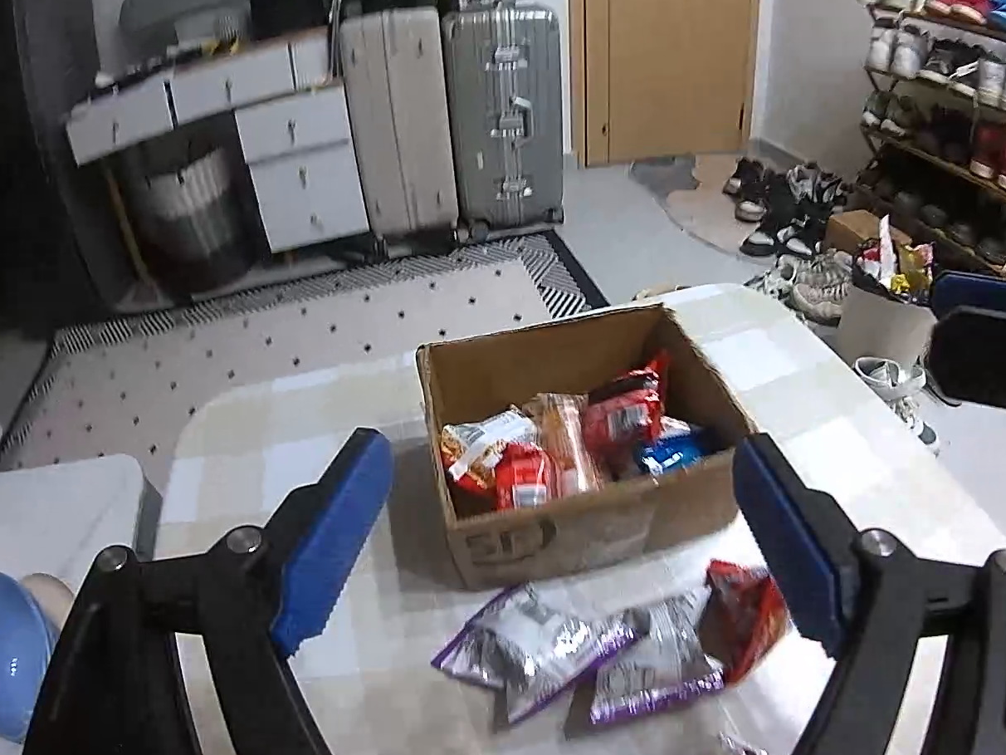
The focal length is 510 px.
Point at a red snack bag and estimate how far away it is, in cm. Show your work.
Position in the image: (524, 476)
Endpoints: (495, 477), (554, 471)
Span in pixels = √((554 − 495)² + (477 − 471)²) = 59 px
Physical span ≈ 4.5 cm
Depth = focal length × physical span / span in pixels = 510 × 4.5 / 59 = 38.9 cm
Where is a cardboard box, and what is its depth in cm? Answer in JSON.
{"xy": [468, 379], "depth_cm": 42.0}
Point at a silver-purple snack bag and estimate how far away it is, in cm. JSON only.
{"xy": [666, 668], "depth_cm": 28.5}
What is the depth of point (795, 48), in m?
2.569
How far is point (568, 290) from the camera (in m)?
1.743
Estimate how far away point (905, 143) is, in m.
1.703
